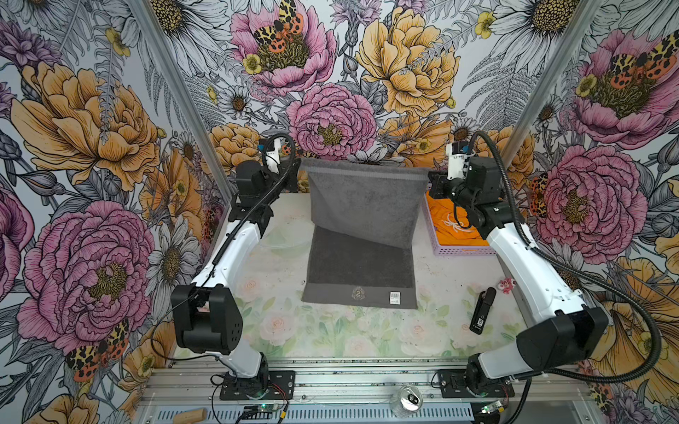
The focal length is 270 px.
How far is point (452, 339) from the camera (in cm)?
83.8
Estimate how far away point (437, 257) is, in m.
1.03
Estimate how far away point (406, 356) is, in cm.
81.2
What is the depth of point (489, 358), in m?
0.62
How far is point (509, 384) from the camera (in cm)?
75.3
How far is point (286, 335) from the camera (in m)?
0.85
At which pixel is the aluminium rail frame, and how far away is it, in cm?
(402, 389), 63.3 cm
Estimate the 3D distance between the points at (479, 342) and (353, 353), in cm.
39.9
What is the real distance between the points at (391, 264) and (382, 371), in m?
0.36
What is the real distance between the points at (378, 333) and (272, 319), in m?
0.35
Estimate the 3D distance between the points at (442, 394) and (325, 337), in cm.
36.3
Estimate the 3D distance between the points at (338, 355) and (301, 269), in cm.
32.7
